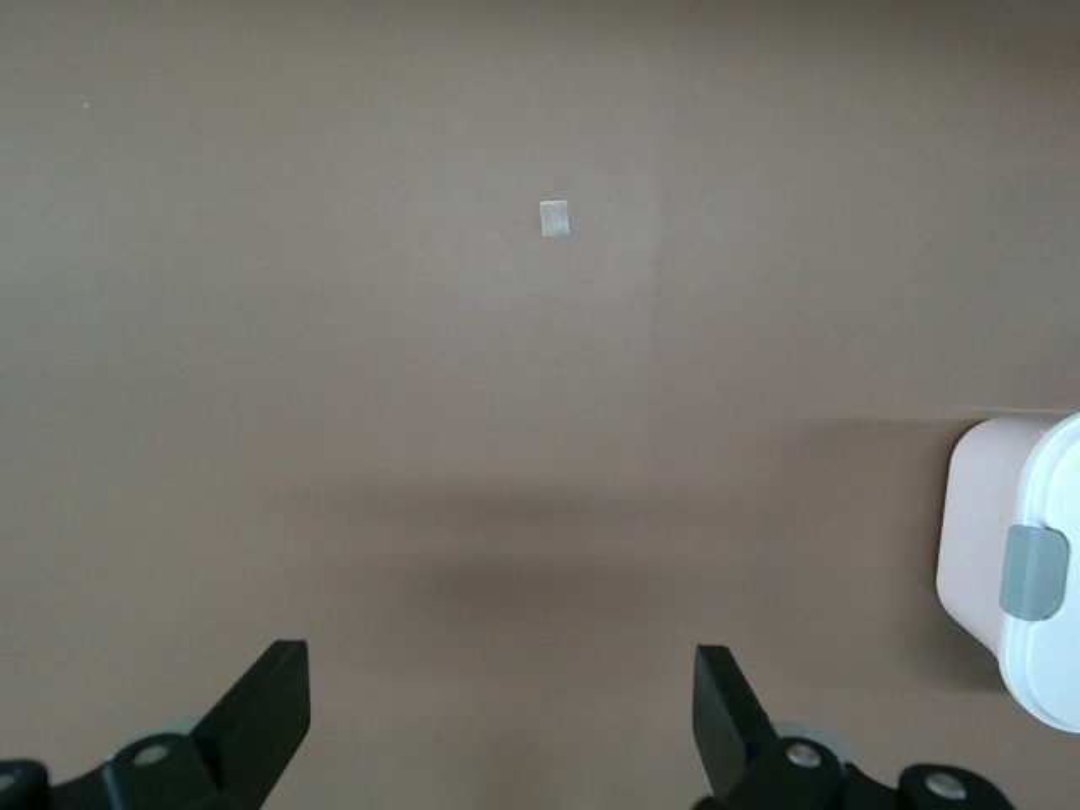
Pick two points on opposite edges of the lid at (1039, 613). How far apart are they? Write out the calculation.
True span ≈ 19.8 cm
Endpoints: (1039, 444), (1039, 718)
Span in pixels = 718 − 444 = 274 px
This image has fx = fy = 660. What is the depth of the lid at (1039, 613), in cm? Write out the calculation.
Depth = focal length × true span / span in pixels = 660 × 19.8 / 274 = 47.7 cm
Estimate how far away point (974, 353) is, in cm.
58.2
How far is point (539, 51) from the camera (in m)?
0.558
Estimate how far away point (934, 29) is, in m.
0.553
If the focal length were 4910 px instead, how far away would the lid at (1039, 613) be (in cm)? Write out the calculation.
Depth = focal length × true span / span in pixels = 4910 × 19.8 / 274 = 354.8 cm
